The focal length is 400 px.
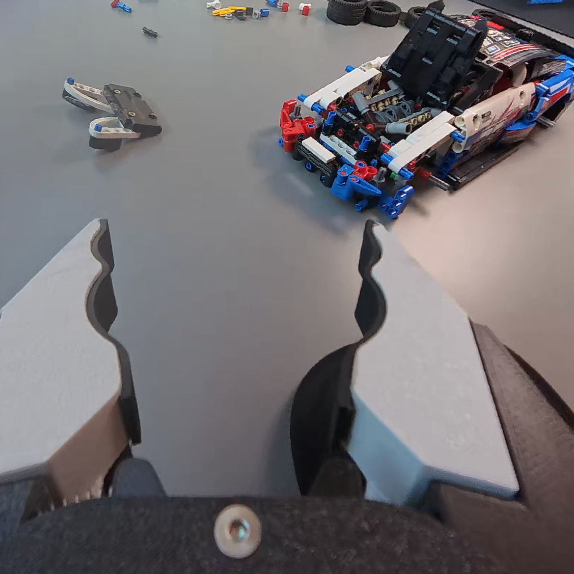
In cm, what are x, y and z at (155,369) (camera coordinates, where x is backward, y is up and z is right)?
(-18.4, -3.8, -6.3)

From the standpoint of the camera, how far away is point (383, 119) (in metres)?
0.284

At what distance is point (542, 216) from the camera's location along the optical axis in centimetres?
29.9

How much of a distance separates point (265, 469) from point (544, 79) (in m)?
0.355

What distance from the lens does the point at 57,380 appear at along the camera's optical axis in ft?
0.231

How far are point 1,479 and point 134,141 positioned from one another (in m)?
0.262

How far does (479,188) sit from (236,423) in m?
0.247

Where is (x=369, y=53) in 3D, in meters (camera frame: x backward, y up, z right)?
(-0.408, 0.246, 0.084)

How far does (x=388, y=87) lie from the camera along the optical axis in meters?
0.310

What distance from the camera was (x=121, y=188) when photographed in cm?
24.2

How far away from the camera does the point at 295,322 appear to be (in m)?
0.213

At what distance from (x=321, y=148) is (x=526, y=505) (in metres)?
0.230

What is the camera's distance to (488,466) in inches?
2.64

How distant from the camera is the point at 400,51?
0.278 metres

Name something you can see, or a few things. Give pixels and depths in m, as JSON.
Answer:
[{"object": "part-built lego car", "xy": [432, 109], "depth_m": 0.287}]
